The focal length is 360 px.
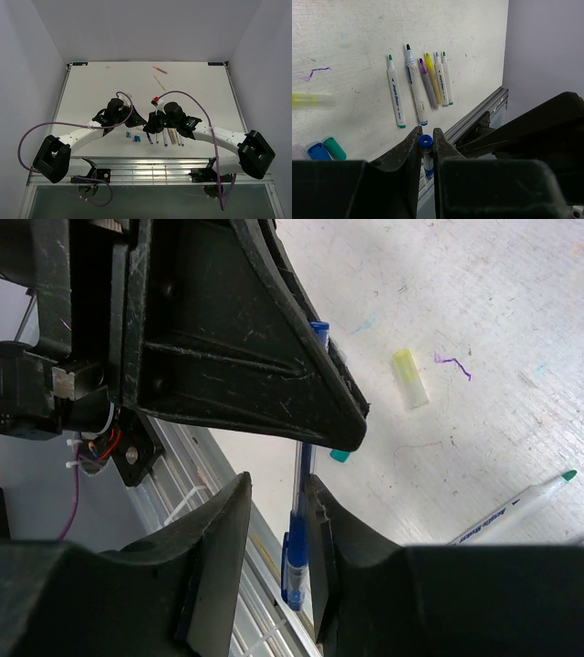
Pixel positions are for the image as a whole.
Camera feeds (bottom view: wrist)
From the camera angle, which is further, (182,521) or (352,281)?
(352,281)

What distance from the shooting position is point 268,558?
0.307 metres

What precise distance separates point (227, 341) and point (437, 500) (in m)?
0.178

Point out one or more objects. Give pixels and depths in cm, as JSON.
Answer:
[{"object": "pale yellow cap", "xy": [410, 376], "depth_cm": 24.3}]

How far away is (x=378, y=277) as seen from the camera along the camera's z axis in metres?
0.262

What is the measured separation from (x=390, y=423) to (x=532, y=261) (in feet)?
0.416

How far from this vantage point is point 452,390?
230 mm

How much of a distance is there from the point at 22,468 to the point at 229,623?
62.0cm

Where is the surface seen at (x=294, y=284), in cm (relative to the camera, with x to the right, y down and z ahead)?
(0.1, -5.6, 12.6)

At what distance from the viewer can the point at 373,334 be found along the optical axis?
26.1 centimetres

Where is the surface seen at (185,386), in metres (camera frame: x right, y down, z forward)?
(-0.038, -0.020, 0.125)

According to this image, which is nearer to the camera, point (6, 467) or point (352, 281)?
point (352, 281)

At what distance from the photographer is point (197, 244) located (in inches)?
4.05

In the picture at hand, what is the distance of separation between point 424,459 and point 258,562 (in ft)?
0.548

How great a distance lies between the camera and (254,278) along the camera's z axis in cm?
10.6

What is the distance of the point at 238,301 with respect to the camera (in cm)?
11.0

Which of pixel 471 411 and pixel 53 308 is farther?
pixel 471 411

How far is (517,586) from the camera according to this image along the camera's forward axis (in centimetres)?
3.2
